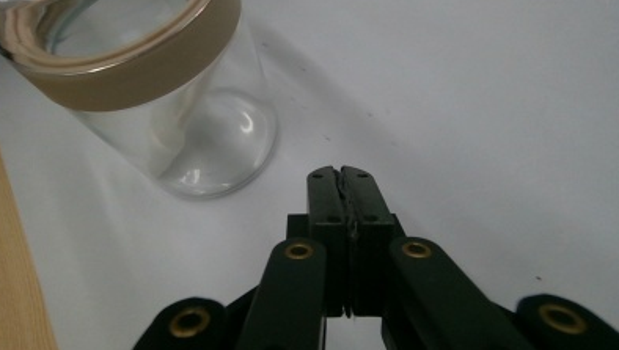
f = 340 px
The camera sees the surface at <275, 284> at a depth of 2.4in.
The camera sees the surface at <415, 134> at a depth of 7.1in.
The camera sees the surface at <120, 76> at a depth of 3.8in.
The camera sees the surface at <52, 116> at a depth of 8.6in.
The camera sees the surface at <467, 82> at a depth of 7.5in.
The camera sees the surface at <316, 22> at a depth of 8.9in.
